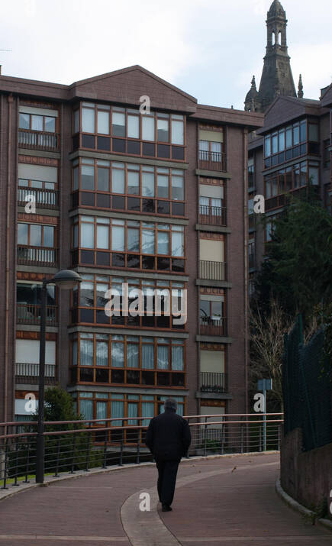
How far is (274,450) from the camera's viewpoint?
3514 cm

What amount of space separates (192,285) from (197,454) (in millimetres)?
13998

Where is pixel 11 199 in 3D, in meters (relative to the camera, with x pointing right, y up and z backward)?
(-6.92, 3.27, -49.98)

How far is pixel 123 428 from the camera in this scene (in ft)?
86.5

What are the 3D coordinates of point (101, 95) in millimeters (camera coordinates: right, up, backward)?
(-2951, 8154, -51785)

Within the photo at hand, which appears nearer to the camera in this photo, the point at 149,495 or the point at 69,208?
the point at 149,495

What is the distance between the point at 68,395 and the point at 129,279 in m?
12.3

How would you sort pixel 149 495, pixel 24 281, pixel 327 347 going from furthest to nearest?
pixel 24 281 → pixel 149 495 → pixel 327 347

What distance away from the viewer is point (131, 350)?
165 ft

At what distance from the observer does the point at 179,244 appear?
53.0m

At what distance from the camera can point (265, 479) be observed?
70.6ft

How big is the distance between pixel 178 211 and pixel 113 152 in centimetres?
426

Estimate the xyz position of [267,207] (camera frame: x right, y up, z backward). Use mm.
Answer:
(6014, 3876, -66599)

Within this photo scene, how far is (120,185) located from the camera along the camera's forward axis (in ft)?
170

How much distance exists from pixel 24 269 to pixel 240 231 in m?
11.6

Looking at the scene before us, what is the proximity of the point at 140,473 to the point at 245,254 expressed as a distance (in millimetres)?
31817

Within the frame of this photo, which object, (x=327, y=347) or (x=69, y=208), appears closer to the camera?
(x=327, y=347)

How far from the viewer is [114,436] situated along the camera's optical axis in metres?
45.5

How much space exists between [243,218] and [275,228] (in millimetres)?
3024

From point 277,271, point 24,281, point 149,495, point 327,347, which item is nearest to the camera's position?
point 327,347

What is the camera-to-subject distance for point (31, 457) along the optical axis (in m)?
22.1

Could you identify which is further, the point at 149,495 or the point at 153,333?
the point at 153,333

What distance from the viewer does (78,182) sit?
168ft
